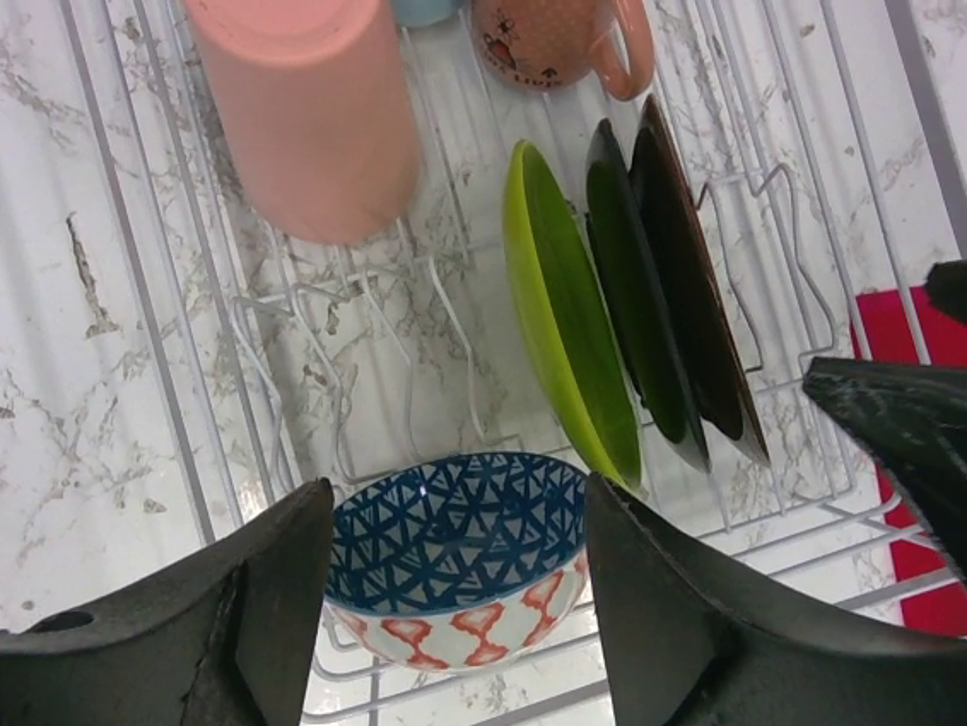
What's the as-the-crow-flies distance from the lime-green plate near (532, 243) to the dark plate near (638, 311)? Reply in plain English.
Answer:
roughly 4.4 centimetres
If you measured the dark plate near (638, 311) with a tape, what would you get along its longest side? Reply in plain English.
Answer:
About 11.8 centimetres, I think.
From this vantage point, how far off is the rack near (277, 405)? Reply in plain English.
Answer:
33.5 centimetres, roughly.
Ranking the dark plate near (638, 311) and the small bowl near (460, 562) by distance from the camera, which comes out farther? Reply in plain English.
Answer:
The small bowl, I'd say.
